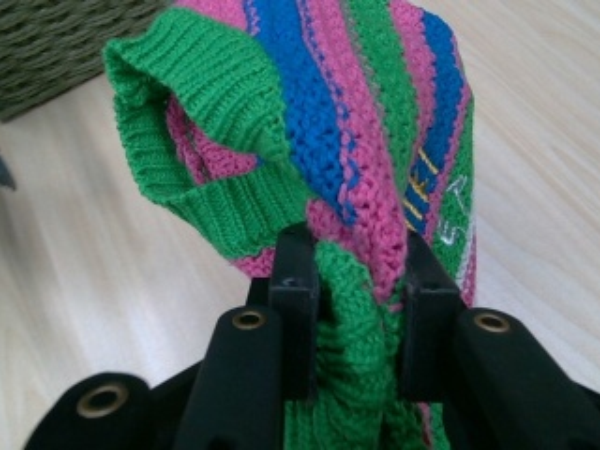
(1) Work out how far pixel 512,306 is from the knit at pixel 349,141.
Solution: Around 18.6cm
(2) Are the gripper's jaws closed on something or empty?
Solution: The jaws are closed on a bunched-up part of the fabric.
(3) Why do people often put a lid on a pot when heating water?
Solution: A lid traps heat and steam, so the water boils faster.
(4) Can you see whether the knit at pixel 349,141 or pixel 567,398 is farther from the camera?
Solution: The knit at pixel 349,141
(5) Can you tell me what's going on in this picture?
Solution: A black gripper is holding a green, pink and blue striped knitted item above a pale wood-grain surface, with a dark woven item in the corner.
